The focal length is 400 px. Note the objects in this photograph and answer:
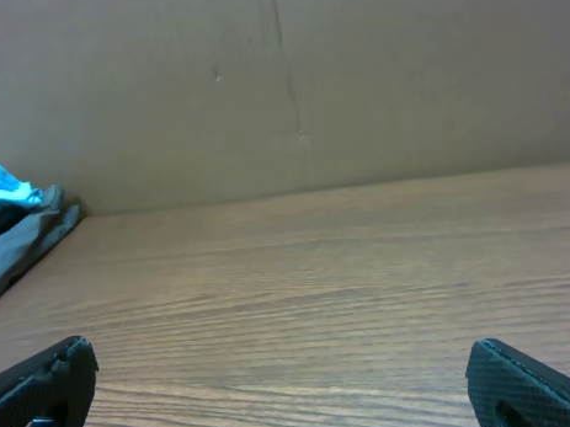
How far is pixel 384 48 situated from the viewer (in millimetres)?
518

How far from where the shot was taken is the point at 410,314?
357 mm

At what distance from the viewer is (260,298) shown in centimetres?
42.1

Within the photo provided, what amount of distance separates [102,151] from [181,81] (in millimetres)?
199

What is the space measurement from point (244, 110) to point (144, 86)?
15.4 cm

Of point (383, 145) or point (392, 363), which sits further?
point (383, 145)

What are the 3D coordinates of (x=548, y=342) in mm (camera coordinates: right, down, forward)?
(198, 97, 300)

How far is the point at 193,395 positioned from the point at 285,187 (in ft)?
1.25

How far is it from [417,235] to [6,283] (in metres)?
0.56

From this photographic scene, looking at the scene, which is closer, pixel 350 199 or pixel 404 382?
pixel 404 382

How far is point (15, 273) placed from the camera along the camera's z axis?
1.862 feet

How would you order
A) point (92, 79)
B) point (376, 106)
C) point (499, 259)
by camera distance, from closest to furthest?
1. point (499, 259)
2. point (376, 106)
3. point (92, 79)

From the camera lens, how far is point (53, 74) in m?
0.60

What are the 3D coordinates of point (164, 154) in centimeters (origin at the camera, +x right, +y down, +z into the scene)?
(-19.7, -9.6, 64.9)

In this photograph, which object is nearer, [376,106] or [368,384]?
[368,384]

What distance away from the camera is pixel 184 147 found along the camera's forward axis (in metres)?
0.64

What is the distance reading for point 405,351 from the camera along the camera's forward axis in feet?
1.05

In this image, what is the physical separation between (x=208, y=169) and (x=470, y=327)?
1.497ft

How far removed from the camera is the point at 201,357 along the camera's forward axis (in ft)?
1.19

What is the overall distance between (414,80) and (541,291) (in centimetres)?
31.2

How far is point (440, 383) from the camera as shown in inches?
11.37

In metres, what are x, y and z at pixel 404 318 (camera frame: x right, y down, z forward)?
(0.105, 0.092, 0.353)

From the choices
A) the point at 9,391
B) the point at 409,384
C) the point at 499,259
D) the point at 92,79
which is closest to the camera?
the point at 9,391
